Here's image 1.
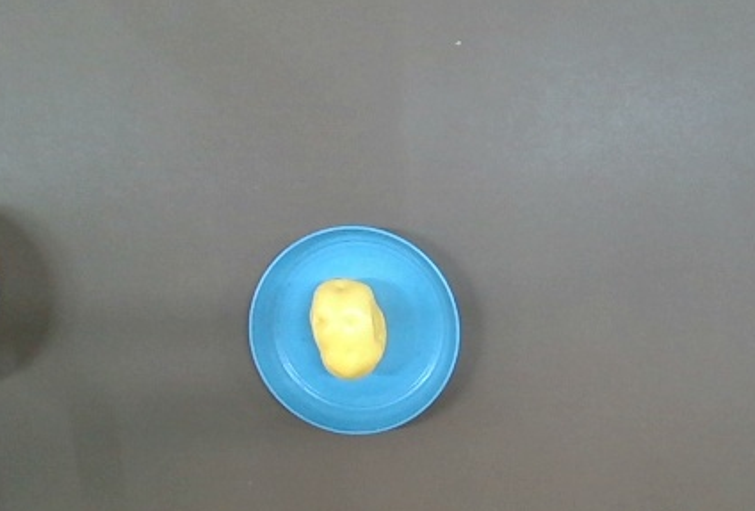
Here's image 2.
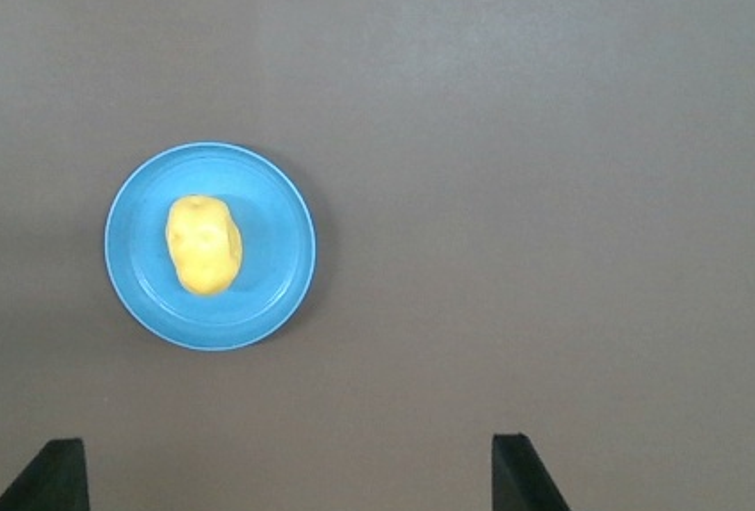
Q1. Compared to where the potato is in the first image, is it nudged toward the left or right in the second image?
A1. left

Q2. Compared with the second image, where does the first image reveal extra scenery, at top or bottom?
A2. top

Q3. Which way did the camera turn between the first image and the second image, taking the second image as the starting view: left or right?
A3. left

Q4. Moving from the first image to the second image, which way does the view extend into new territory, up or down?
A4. down

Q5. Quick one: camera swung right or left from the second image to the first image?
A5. left

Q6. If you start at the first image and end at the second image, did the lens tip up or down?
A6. down

